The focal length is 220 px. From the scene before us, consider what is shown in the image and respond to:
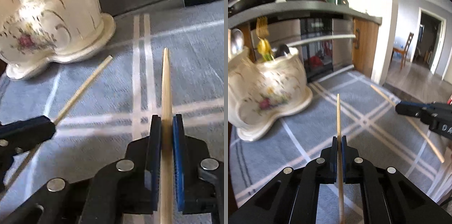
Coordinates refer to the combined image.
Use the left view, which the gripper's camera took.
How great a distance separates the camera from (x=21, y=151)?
164 millimetres

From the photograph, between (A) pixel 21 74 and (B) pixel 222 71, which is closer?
(B) pixel 222 71

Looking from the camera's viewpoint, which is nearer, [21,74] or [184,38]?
[184,38]

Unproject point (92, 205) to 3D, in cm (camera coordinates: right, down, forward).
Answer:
(-0.8, 3.1, 7.0)

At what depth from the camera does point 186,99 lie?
0.189 m

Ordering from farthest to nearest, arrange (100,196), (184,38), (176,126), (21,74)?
(21,74), (184,38), (176,126), (100,196)

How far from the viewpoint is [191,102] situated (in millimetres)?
185

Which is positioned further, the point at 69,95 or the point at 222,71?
the point at 69,95

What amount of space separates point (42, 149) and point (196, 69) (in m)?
0.180

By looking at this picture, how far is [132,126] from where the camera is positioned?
198 millimetres

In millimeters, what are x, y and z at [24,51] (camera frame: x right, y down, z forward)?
(-121, -74, 273)

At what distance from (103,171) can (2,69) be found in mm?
669

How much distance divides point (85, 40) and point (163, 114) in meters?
0.166

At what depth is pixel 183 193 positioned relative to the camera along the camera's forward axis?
73mm

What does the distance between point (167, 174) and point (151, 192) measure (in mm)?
36

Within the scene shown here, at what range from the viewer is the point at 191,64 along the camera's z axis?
8.25 inches

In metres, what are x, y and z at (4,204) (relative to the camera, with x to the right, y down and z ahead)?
(-0.119, 0.102, 0.205)

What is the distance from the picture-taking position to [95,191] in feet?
0.249

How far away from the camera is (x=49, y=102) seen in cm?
27.1

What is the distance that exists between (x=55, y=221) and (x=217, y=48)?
21.6cm

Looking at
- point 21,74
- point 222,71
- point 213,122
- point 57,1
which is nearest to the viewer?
point 213,122

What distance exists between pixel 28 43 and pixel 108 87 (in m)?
0.123

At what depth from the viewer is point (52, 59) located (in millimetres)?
285
